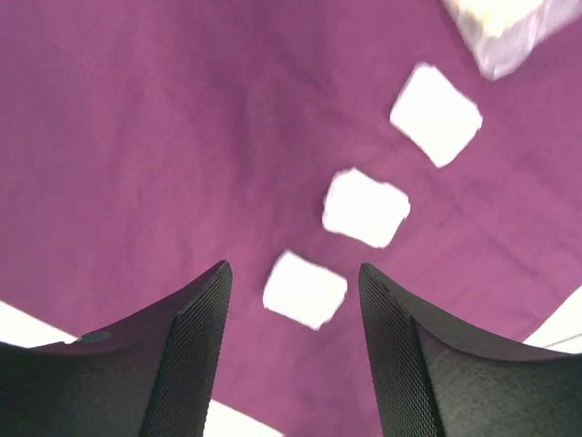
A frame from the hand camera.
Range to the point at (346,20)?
Its depth is about 10.5 in.

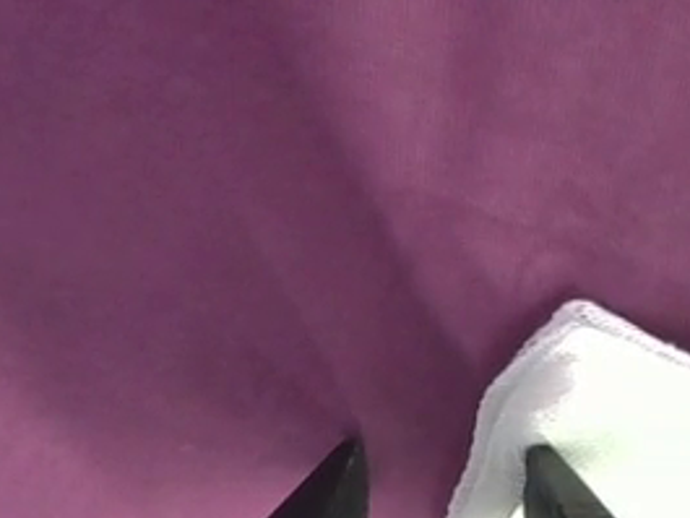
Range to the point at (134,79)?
Its depth is about 4.2 in.

